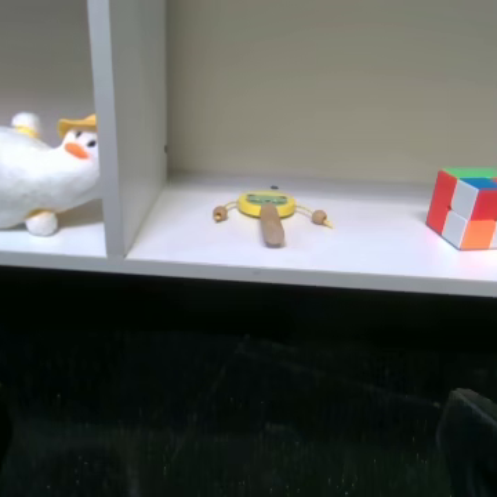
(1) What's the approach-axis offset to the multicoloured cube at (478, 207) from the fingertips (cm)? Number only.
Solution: 24
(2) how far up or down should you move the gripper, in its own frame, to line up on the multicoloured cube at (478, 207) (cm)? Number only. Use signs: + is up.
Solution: -5
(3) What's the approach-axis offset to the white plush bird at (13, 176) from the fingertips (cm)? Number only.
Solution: 23
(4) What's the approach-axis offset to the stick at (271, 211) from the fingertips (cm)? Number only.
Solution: 27
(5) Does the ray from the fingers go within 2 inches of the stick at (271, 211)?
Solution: nope
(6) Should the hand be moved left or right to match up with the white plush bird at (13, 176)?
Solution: left
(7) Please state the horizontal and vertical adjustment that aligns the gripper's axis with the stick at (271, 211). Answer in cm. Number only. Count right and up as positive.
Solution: 3, -7
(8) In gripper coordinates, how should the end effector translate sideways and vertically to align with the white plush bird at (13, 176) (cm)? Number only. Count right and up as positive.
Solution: -15, -3
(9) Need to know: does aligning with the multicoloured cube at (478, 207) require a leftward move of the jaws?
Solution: nope
